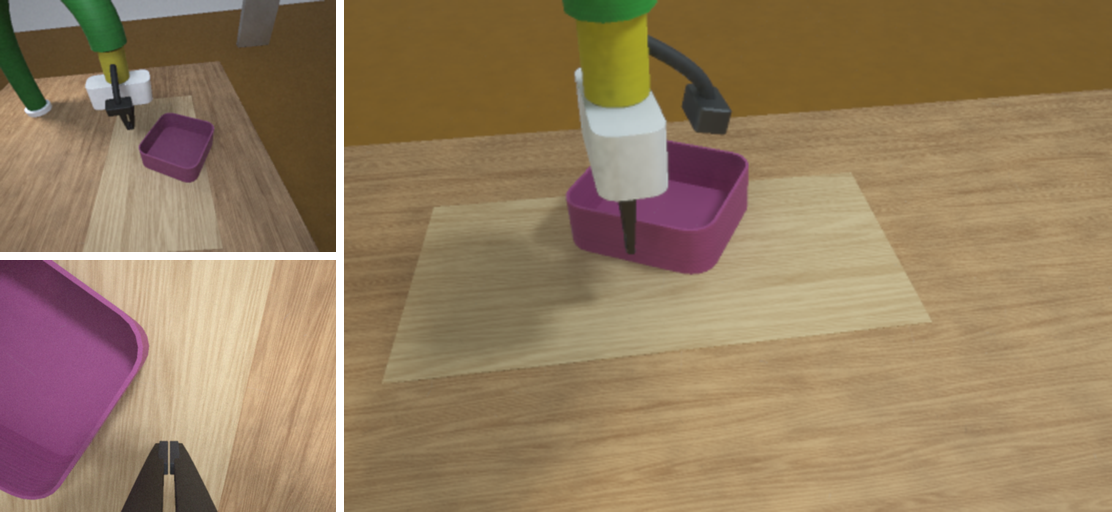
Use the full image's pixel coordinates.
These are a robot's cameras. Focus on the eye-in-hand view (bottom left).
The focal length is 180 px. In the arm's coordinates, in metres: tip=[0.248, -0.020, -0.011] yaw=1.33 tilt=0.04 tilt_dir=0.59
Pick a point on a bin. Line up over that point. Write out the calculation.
Bin: pixel (57, 372)
Spot straight below the gripper: (167, 413)
Error right in the picture ≈ -0.109 m
Error up in the picture ≈ 0.046 m
Picture right, in the arm's axes = (cos(yaw), sin(yaw)) = (cos(1.33), sin(1.33)) = (0.238, 0.971)
Picture up, in the arm's axes = (-sin(yaw), cos(yaw)) = (-0.971, 0.238)
Move = error right × picture right + error up × picture up = -0.109 × (0.238, 0.971) + 0.046 × (-0.971, 0.238) = (-0.071, -0.095) m
Goal = tip + move = (0.248, -0.020) + (-0.071, -0.095) = (0.177, -0.115) m
Distance to move = √((-0.071)² + (-0.095)²) = 0.119 m
Lined up before the move (within 0.02 m)? 0.119 ≥ 0.02, so no
